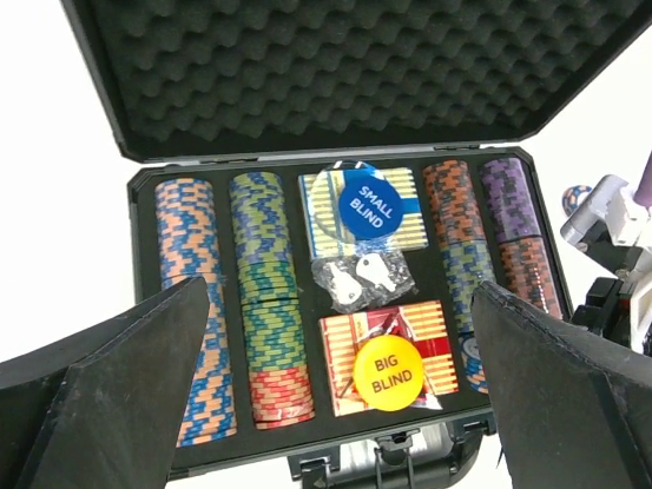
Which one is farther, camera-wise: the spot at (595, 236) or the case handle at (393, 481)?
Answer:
the case handle at (393, 481)
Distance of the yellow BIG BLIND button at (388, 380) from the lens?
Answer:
roughly 30.3 cm
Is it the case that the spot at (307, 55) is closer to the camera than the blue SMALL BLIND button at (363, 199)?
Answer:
yes
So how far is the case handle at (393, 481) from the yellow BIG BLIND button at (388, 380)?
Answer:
roughly 9.1 cm
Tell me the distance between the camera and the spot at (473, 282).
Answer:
roughly 34.1 cm
